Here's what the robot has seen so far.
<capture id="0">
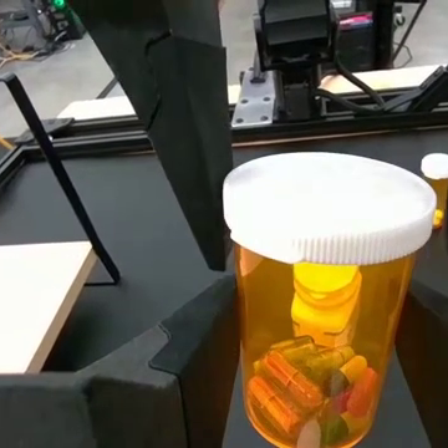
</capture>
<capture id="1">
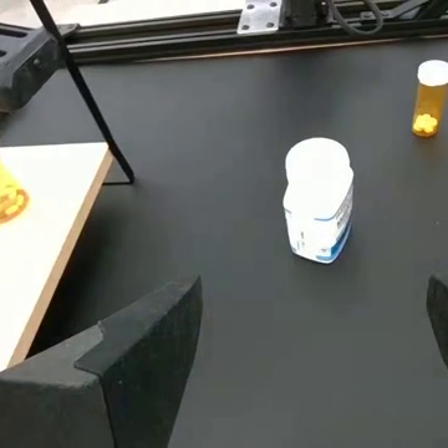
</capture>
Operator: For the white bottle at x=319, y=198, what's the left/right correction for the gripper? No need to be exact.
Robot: Right 16 millimeters.
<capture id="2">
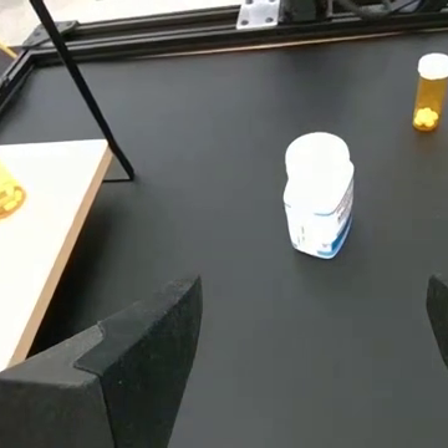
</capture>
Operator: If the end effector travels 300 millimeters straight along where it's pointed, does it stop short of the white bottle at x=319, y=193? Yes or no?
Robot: No.
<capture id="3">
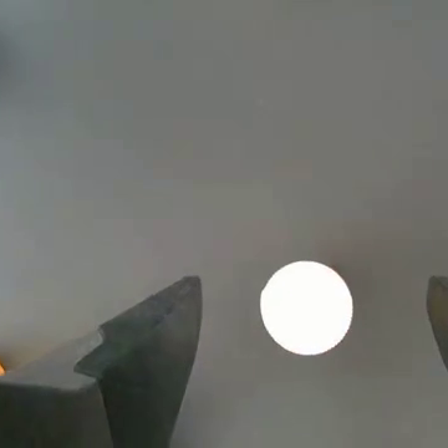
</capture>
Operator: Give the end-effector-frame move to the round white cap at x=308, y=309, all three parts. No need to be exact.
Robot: Left 1 millimeter, down 7 millimeters, forward 6 millimeters.
